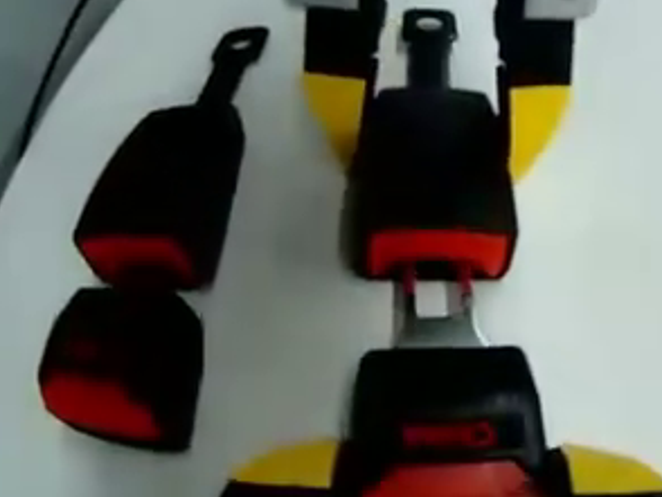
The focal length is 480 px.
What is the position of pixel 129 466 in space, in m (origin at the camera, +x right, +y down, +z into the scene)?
(-0.070, 0.071, 0.137)

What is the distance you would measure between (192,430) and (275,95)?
150 mm

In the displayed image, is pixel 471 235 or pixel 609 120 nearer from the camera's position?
pixel 471 235

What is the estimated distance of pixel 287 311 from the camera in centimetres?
15.8

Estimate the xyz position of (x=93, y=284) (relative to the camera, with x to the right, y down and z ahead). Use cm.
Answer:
(-9.7, 1.4, 17.6)

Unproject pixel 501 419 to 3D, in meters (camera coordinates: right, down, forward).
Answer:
(0.039, 0.041, 0.103)

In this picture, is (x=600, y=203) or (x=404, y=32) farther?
(x=404, y=32)

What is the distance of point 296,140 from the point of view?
0.650 ft

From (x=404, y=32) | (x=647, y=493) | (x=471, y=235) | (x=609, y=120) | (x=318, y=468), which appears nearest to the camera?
(x=647, y=493)

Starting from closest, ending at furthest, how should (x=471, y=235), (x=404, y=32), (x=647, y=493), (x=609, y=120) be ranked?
(x=647, y=493) → (x=471, y=235) → (x=609, y=120) → (x=404, y=32)

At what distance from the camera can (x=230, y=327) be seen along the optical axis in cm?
15.8

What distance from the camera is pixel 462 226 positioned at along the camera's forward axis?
0.13 metres

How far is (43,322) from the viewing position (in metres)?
0.17

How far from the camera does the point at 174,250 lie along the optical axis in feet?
0.47

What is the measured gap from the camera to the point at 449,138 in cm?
15.1

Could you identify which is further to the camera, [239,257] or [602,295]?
[239,257]

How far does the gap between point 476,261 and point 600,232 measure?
0.190 ft

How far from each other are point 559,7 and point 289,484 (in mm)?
137

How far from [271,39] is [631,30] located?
0.21m

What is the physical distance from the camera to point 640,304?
5.46 inches

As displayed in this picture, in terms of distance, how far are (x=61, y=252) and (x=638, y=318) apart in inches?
9.07

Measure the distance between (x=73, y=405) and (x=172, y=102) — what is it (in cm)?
15.6

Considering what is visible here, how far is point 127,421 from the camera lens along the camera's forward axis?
0.394 feet
